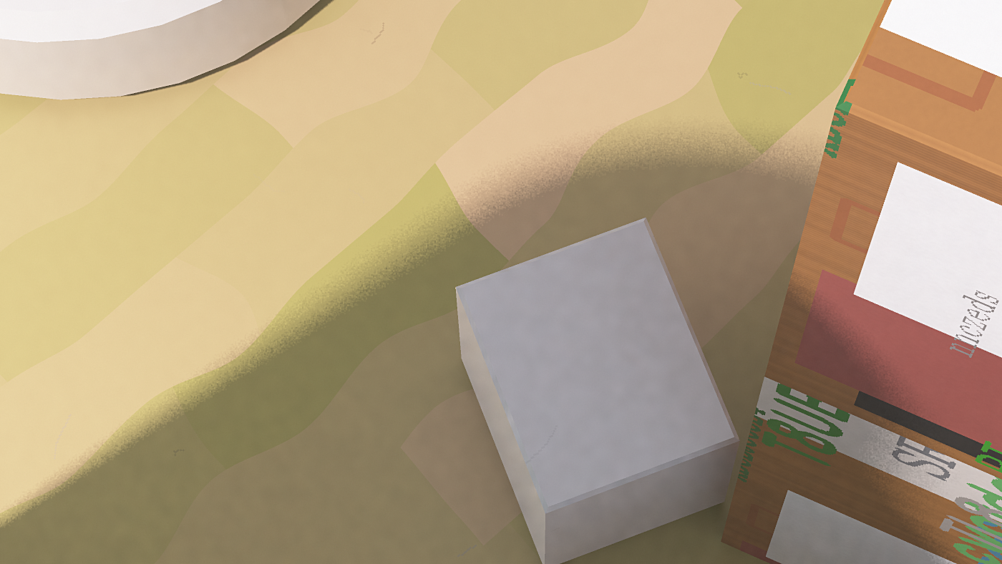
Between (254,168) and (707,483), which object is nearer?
(707,483)

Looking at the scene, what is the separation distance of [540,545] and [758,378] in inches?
2.05

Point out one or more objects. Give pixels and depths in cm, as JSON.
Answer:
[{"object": "block", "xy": [596, 392], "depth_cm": 48.1}]

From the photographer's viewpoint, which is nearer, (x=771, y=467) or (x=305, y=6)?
(x=771, y=467)

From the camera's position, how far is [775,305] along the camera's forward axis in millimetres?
530

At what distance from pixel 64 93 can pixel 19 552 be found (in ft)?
0.27

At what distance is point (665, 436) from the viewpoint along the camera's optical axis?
0.48 metres

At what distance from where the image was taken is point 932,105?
1.044 ft

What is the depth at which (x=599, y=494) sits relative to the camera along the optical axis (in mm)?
477

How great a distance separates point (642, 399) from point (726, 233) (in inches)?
2.48

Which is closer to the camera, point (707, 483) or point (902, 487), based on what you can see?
point (902, 487)

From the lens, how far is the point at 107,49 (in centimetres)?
51.9

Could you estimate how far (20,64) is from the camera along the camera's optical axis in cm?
52.5

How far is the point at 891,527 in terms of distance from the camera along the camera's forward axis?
0.46 m

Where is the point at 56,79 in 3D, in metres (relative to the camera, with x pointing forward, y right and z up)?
(0.530, -0.079, 0.036)

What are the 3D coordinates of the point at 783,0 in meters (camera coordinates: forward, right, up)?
(0.548, 0.052, 0.052)

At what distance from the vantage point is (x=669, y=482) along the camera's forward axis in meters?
0.49

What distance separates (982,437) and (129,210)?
0.19m
